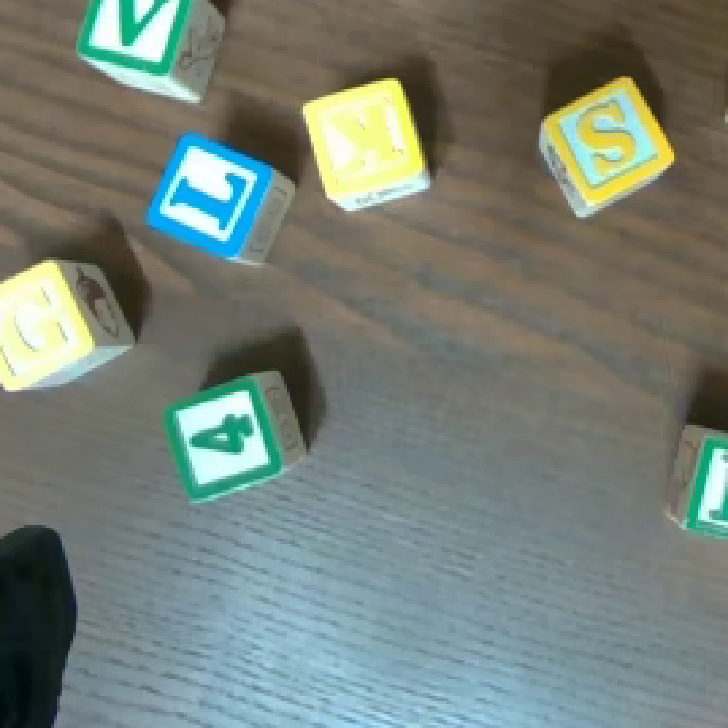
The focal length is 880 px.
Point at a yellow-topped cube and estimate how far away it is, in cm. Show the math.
Location: (602, 142)
Endpoints: (552, 174), (655, 120)
Size in the image = sqrt((655 - 552)^2 + (174 - 120)^2) = 116 px
Actual size ≈ 3.4 cm
Distance = focal length * actual size / size in the image = 880 * 3.4 / 116 = 25.8 cm
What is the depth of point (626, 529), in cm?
28.1
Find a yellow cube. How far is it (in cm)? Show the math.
Location: (361, 123)
Endpoints: (350, 89), (382, 201)
Size in the image = sqrt((382 - 350)^2 + (201 - 89)^2) = 116 px
Actual size ≈ 3.4 cm
Distance = focal length * actual size / size in the image = 880 * 3.4 / 116 = 25.8 cm
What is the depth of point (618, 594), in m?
0.280
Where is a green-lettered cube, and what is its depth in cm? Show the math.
Location: (234, 428)
Endpoints: (176, 455), (296, 415)
Size in the image = sqrt((296 - 176)^2 + (455 - 415)^2) = 126 px
Actual size ≈ 3.7 cm
Distance = focal length * actual size / size in the image = 880 * 3.7 / 126 = 25.8 cm
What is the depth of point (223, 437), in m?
0.254
